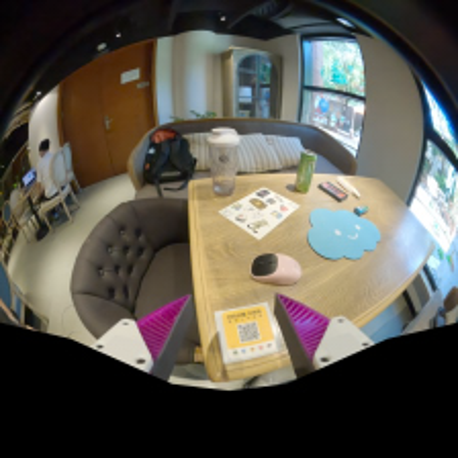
**Question:** Before the grasp: does the white jug at (223, 150) fit within a 10 centimetres grip aperture?
**Answer:** yes

**Question:** Who is nearer to the camera, the white jug at (223, 150) or the grey curved sofa at (127, 242)?
**Answer:** the white jug

**Question:** Nearer to camera: the light wooden table at (230, 256), or the green bottle at (307, 170)?
**Answer:** the light wooden table

**Question:** For this image, determine the depth of the round light-blue mouse mat at (346, 234). Round it. Say it as you would aloud.
**Answer:** forty-five centimetres

**Question:** Estimate the distance that separates the backpack at (168, 156) and the printed sheet at (258, 209). Round it. Say it as you would aloud.
**Answer:** ninety-four centimetres

